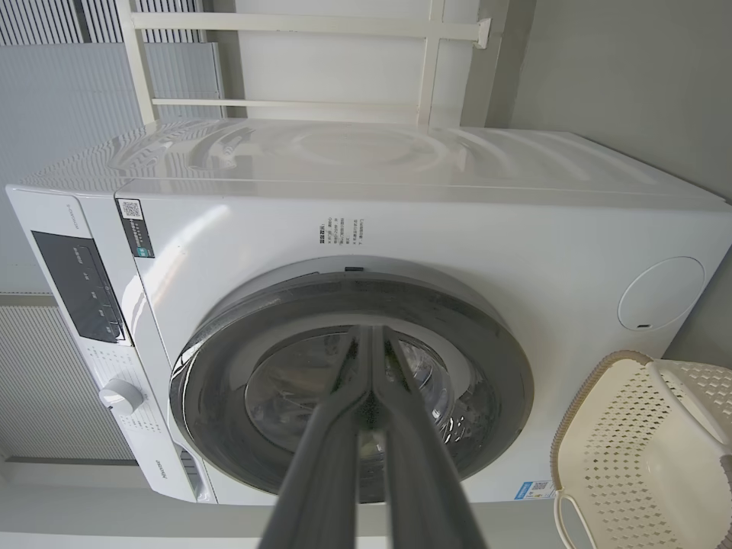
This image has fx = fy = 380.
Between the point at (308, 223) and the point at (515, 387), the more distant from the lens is the point at (515, 387).
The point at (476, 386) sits 18.1 in from the camera.
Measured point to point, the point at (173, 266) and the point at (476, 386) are 14.8 in apart.
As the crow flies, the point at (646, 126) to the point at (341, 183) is 19.3 in.
